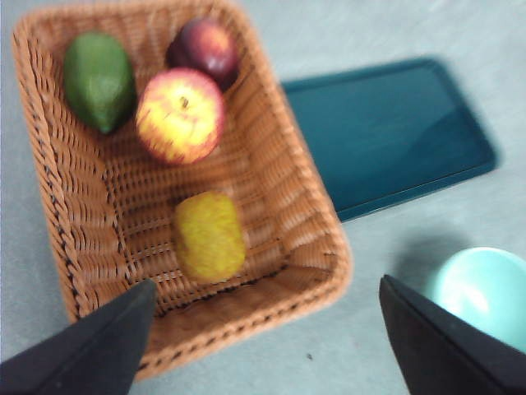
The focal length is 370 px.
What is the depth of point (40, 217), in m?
0.304
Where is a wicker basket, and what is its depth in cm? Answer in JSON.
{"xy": [316, 214], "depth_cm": 29.9}
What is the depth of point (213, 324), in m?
0.255
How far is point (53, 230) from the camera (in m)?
0.247
